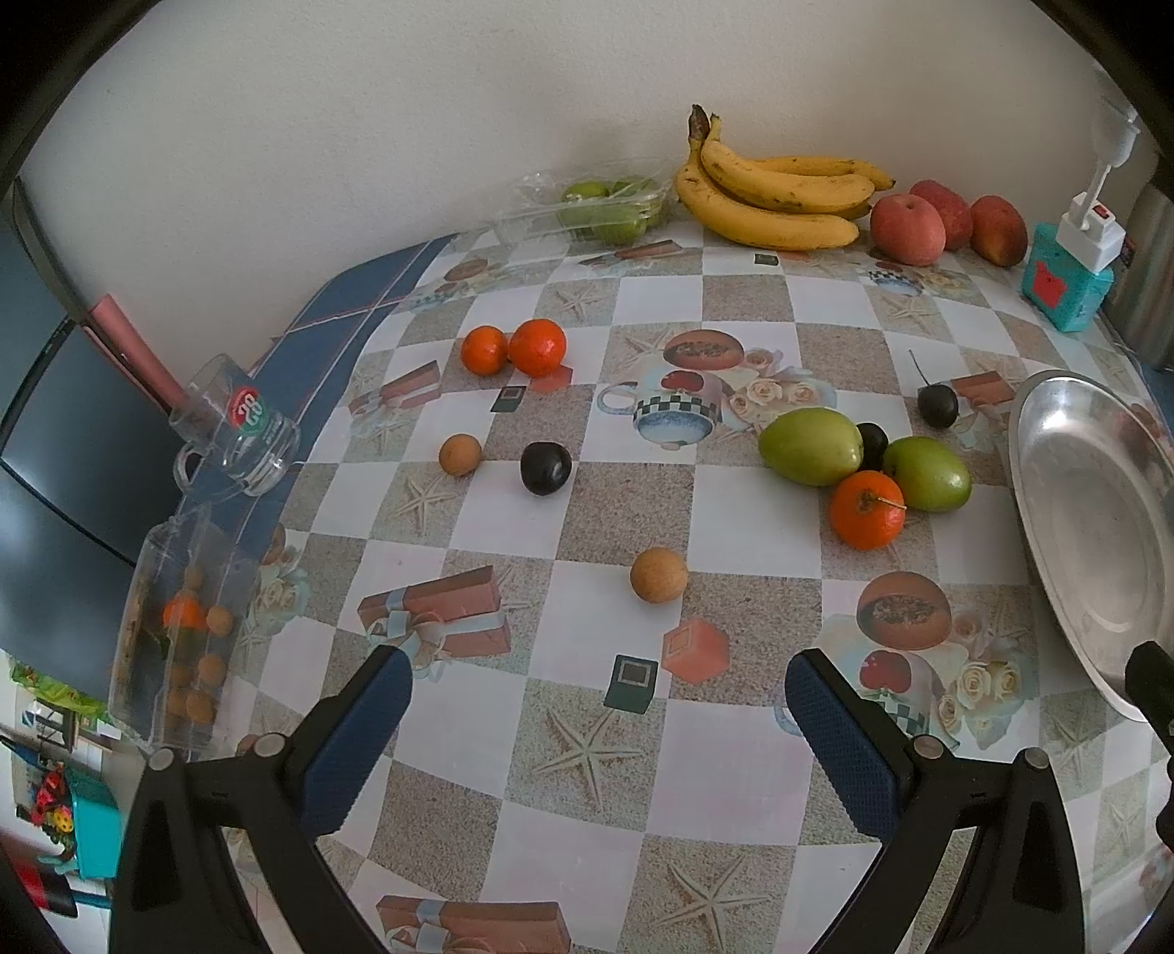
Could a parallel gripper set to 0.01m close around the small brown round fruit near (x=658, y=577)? No.
